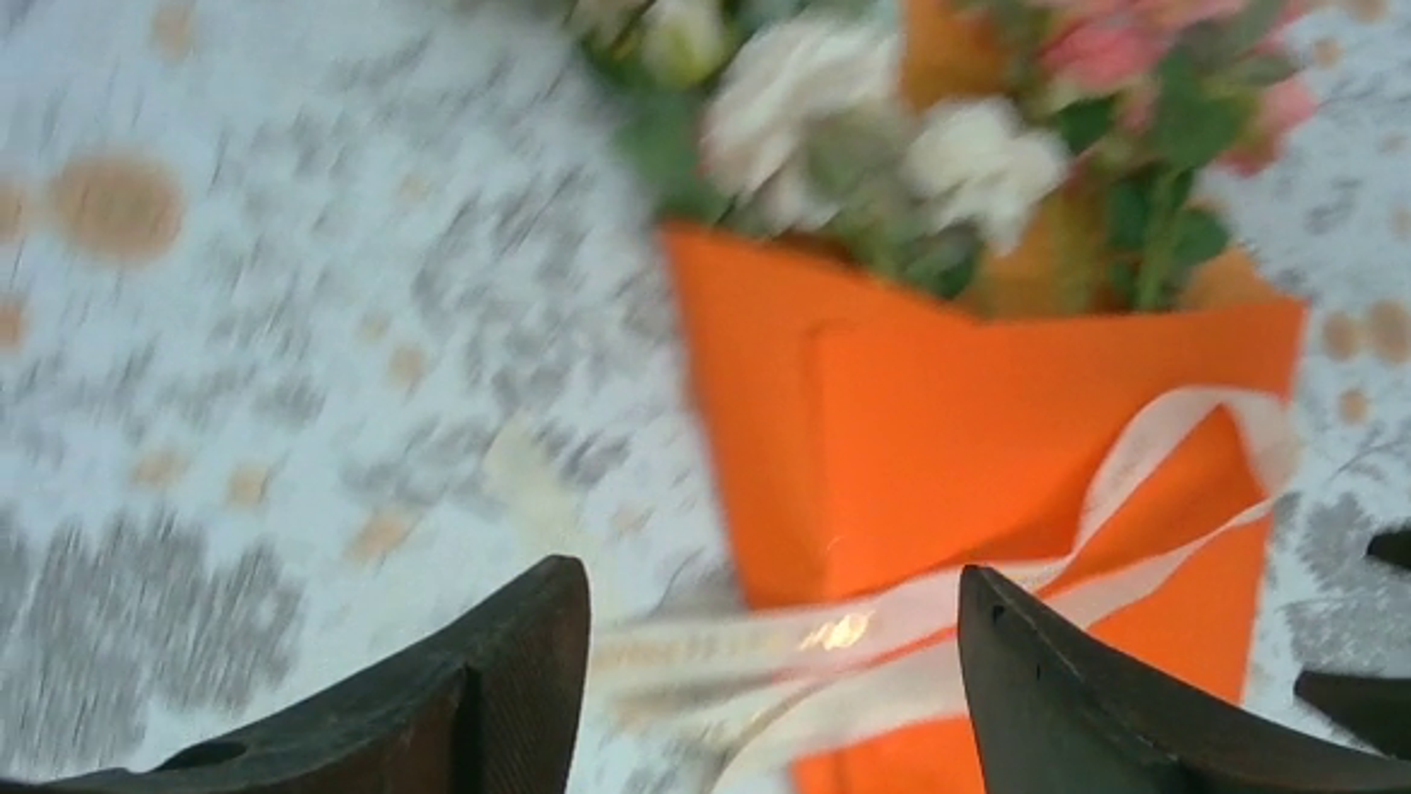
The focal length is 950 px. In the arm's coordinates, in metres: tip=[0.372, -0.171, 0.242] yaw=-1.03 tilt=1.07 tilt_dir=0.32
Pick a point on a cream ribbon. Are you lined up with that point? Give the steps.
Cream ribbon: pixel (763, 689)
Where the gripper would land if lowered straight down: (558, 595)
Offset right in the picture ~ 0.078 m
Offset up in the picture ~ -0.035 m
Picture right, in the arm's axes = (cos(yaw), sin(yaw)) = (cos(-1.03), sin(-1.03)) = (0.515, -0.857)
Picture up, in the arm's axes = (-sin(yaw), cos(yaw)) = (0.857, 0.515)
Move = offset right * picture right + offset up * picture up = 0.078 * (0.515, -0.857) + (-0.035) * (0.857, 0.515) = (0.010, -0.085) m
New position = tip + move = (0.372, -0.171) + (0.010, -0.085) = (0.382, -0.256) m
Length of the move = sqrt(0.010**2 + (-0.085)**2) = 0.086 m
Lined up (within 0.02 m)? 0.086 >= 0.02, so no
